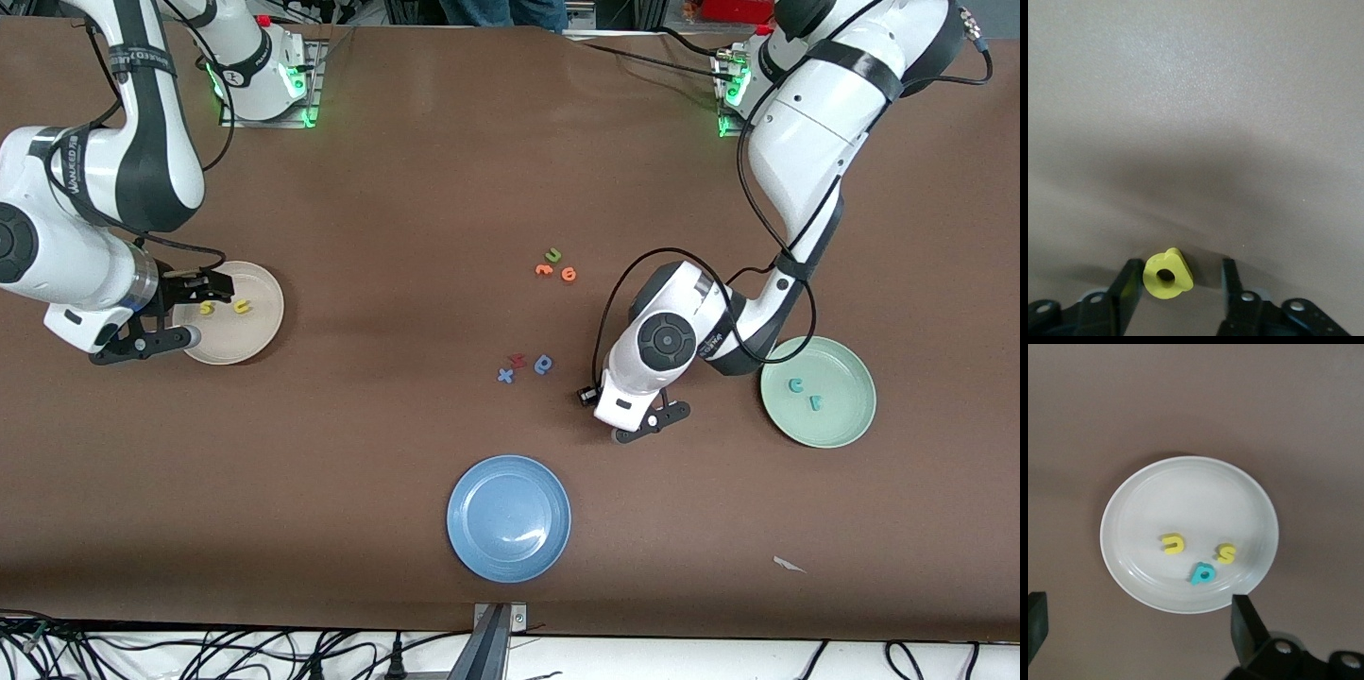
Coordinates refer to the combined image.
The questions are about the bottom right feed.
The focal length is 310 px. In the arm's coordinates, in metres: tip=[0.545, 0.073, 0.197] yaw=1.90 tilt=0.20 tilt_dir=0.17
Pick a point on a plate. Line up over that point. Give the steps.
Plate: at (1144, 502)
Going straight down, the gripper lands at: (1156, 486)
Error right in the picture ≈ -0.015 m
Error up in the picture ≈ -0.019 m
Picture right, in the arm's axes = (cos(yaw), sin(yaw)) = (cos(1.90), sin(1.90)) = (-0.323, 0.946)
Picture up, in the arm's axes = (-sin(yaw), cos(yaw)) = (-0.946, -0.323)
Move = error right · picture right + error up · picture up = -0.015 · (-0.323, 0.946) + (-0.019) · (-0.946, -0.323) = (0.023, -0.008) m
New position = tip + move = (0.545, 0.073) + (0.023, -0.008) = (0.568, 0.065) m
Length of the move = √(0.023² + (-0.008)²) = 0.024 m
Lined up before moving (within 0.02 m)? 0.024 ≥ 0.02, so no
